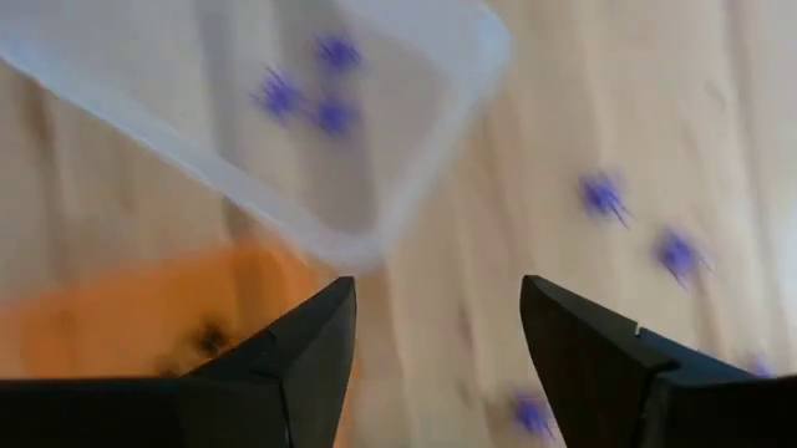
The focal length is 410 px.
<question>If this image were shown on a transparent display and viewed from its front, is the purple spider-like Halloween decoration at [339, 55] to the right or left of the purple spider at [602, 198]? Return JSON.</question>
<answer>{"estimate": "left"}</answer>
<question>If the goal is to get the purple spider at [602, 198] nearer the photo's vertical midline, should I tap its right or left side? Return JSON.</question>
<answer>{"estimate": "right"}</answer>
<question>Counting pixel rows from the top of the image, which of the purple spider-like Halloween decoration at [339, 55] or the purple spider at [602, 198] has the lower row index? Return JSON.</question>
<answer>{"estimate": "the purple spider-like Halloween decoration"}</answer>
